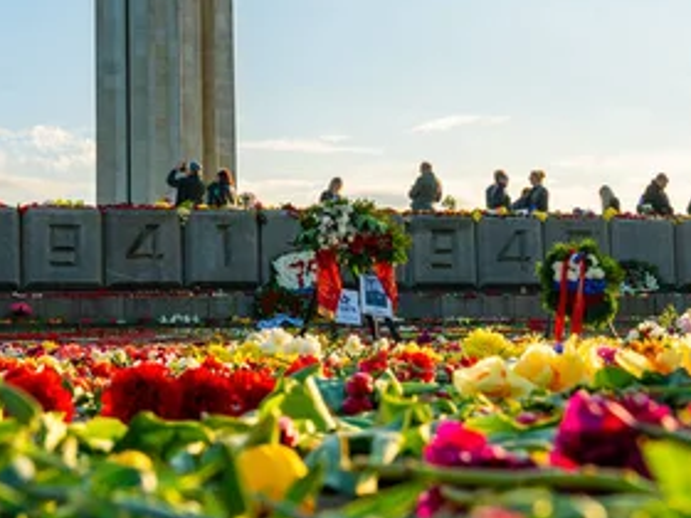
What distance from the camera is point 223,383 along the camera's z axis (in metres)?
2.08

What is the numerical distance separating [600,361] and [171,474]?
1.50 metres

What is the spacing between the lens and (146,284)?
18859 millimetres

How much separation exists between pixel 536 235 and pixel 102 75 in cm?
1331

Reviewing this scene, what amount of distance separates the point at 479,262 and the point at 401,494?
2000 cm

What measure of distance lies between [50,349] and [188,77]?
2254cm

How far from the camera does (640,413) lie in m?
1.50

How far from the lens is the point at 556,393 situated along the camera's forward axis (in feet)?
8.13

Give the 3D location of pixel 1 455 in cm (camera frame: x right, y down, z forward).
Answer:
(-33, 19, 132)

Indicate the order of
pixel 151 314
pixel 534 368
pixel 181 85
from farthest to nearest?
pixel 181 85 → pixel 151 314 → pixel 534 368

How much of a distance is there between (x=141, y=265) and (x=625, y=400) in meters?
17.6

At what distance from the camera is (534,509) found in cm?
95

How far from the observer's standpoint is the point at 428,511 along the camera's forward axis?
1.22 meters

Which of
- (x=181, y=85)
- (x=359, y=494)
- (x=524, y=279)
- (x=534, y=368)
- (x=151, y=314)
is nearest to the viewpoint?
(x=359, y=494)

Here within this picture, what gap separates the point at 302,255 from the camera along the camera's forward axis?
60.1 feet

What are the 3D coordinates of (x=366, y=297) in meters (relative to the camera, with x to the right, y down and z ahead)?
(0.16, 0.29, 10.94)

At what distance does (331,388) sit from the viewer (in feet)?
8.94

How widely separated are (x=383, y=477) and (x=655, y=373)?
1.03 meters

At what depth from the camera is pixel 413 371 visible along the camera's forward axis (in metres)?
3.67

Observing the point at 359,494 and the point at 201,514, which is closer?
the point at 201,514

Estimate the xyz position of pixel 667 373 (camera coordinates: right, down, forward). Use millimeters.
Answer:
(543, 192, 2459)

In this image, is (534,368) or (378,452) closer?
(378,452)

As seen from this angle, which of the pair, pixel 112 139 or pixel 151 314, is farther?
pixel 112 139
